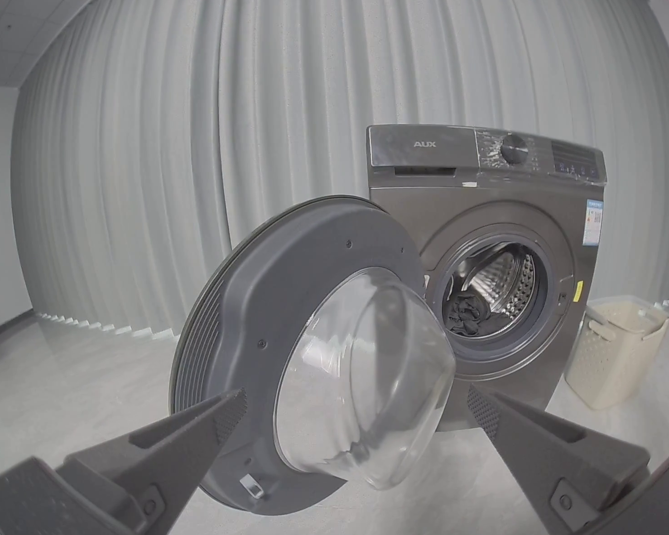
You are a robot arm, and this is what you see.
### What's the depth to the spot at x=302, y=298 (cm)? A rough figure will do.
20

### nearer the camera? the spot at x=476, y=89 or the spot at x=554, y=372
spot at x=554, y=372

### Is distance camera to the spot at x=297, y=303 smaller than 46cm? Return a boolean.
True

